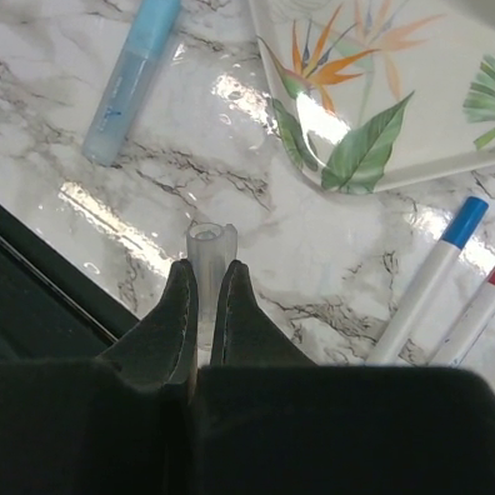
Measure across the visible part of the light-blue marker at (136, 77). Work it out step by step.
Physical span ≈ 2.3 cm
Edge pixels: (116, 69), (150, 83)
Span in pixels = √((150 − 116)² + (83 − 69)²) = 37 px
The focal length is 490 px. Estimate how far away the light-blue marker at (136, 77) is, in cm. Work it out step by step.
Distance = focal length × physical span ÷ span in pixels = 490 × 2.3 ÷ 37 = 30.5 cm
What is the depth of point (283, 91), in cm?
29.5
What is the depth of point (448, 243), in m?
0.278
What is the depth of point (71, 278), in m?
0.327
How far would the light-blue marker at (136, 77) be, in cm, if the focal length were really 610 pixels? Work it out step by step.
Distance = focal length × physical span ÷ span in pixels = 610 × 2.3 ÷ 37 = 37.9 cm
